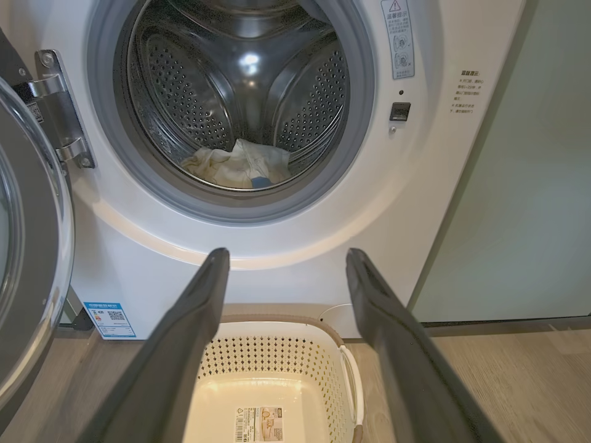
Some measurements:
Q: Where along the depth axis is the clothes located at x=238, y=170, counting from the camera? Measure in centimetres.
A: It's 58.1 centimetres away.
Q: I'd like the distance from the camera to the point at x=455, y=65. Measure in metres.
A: I'd estimate 0.314 metres.
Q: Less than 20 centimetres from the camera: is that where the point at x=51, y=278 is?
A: No
